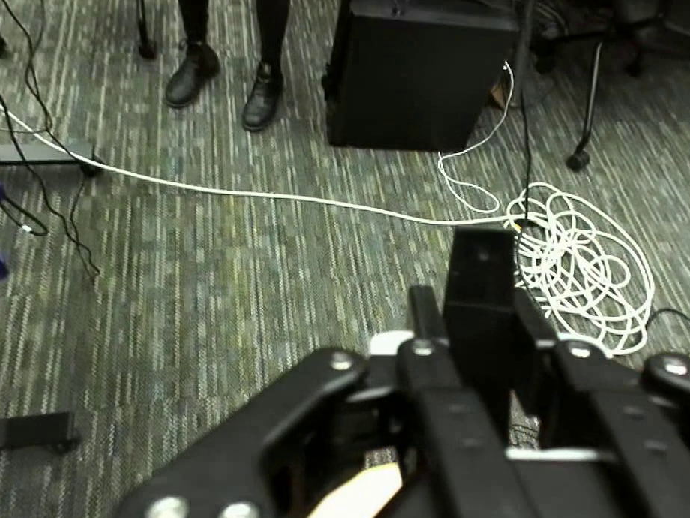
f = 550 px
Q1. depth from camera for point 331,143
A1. ~192 cm

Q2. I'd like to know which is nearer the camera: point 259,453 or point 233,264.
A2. Point 259,453

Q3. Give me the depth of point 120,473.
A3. ~126 cm

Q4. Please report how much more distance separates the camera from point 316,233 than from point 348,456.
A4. ~159 cm

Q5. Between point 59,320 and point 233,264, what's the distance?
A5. ~46 cm

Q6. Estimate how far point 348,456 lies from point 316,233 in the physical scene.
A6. ~159 cm

